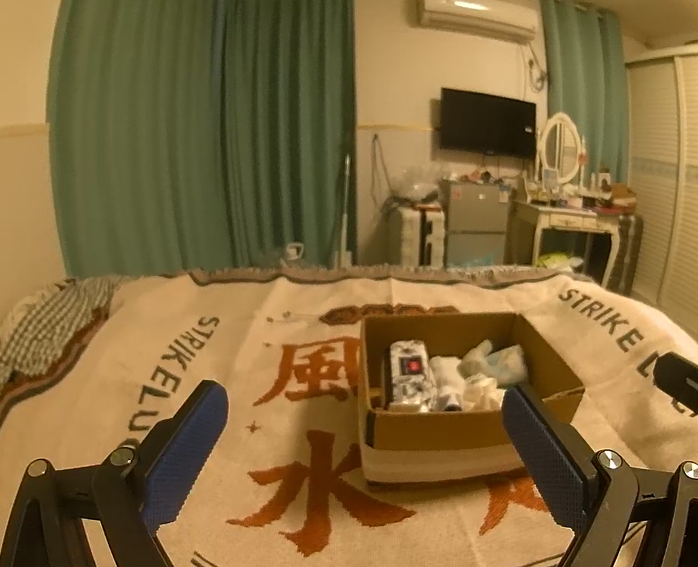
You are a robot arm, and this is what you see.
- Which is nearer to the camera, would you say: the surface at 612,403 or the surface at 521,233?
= surface at 612,403
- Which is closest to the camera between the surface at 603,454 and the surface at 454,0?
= surface at 603,454
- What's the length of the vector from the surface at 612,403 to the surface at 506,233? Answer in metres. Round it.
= 1.8
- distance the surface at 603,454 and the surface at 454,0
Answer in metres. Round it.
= 2.5
